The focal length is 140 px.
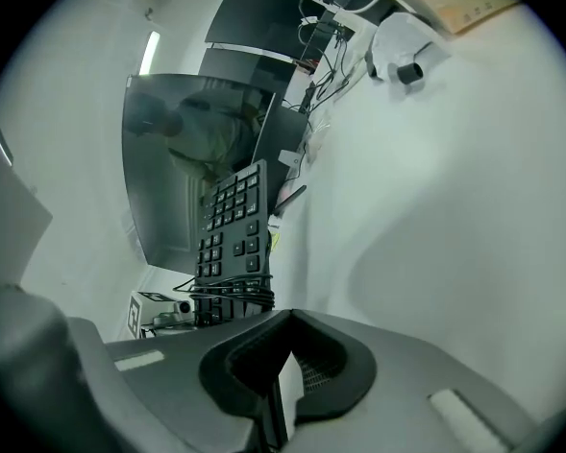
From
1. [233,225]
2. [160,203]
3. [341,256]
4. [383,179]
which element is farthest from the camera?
[160,203]

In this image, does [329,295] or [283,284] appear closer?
[329,295]

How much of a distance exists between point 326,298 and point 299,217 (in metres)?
0.167

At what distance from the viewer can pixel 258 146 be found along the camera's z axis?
0.929 feet

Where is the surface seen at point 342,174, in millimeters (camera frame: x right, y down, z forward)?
(69, -62, 157)

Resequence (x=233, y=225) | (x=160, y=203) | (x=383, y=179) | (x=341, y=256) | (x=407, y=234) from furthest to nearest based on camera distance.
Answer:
(x=160, y=203), (x=233, y=225), (x=341, y=256), (x=383, y=179), (x=407, y=234)

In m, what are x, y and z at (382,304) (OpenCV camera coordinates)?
(0.061, 0.048, 0.070)

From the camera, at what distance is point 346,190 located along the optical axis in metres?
0.143

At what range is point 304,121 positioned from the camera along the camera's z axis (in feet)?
1.107

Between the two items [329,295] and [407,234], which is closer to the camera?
[407,234]

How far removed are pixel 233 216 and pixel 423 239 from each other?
0.172 m

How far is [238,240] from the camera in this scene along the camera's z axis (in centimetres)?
15.3

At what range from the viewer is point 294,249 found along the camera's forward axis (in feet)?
0.846

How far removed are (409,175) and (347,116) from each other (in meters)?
0.156

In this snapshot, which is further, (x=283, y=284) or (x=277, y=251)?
(x=277, y=251)

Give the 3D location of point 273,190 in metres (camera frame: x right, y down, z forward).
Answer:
(-0.031, -0.114, 0.451)

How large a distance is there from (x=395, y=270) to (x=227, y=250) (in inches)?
6.16

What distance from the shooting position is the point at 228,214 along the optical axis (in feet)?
0.552

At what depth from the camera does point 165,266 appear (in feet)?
9.875

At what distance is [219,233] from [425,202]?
0.191 meters

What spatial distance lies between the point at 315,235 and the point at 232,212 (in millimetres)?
111

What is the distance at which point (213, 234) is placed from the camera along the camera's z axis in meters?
0.177

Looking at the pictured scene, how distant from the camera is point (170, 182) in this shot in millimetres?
2716
